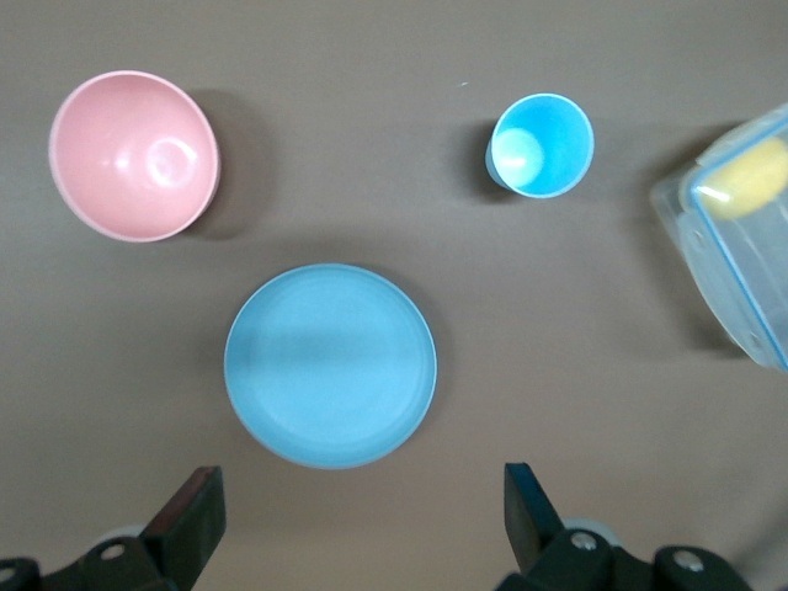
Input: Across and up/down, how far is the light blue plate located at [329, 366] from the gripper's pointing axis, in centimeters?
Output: Left 5.3 centimeters, then down 4.4 centimeters
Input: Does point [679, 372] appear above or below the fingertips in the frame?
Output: Above
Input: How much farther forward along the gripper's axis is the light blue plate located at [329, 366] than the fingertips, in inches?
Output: 12.0 inches
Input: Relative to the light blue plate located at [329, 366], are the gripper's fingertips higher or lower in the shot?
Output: Lower
